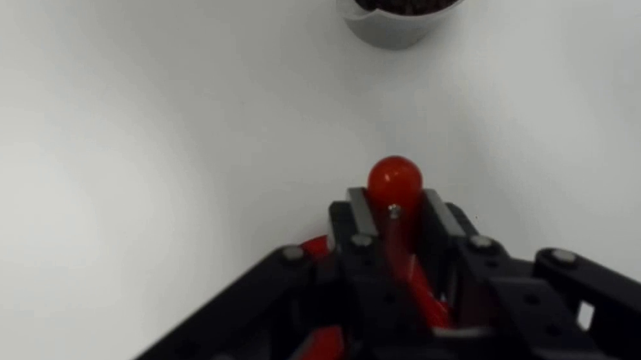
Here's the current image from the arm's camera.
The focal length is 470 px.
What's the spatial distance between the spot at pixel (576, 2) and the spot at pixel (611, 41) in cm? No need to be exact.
4 centimeters

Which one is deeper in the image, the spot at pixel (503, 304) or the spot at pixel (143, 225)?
The spot at pixel (143, 225)

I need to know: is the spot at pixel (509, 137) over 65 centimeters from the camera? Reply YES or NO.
NO

